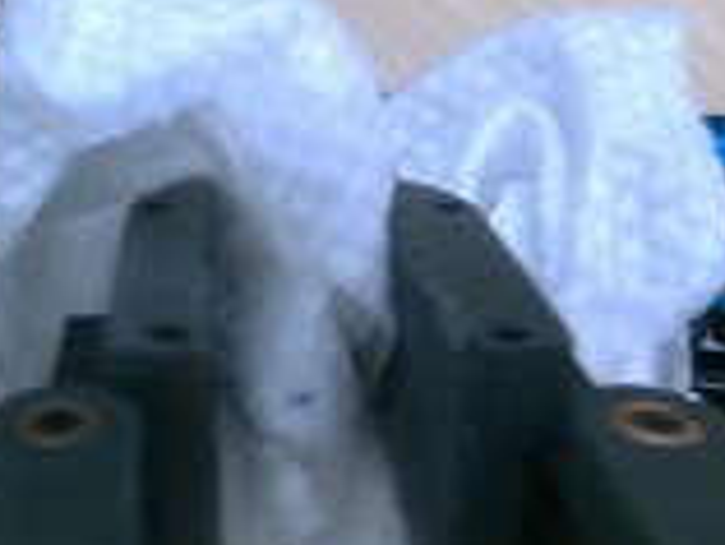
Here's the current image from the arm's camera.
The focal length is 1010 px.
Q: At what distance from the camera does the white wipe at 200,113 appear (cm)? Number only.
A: 8.9
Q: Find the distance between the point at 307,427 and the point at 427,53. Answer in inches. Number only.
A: 3.8
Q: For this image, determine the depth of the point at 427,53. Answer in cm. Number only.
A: 17.1
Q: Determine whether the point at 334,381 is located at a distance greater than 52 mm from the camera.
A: Yes.
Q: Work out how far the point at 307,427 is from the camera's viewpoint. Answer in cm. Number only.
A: 8.8
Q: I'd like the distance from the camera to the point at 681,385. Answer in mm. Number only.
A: 98
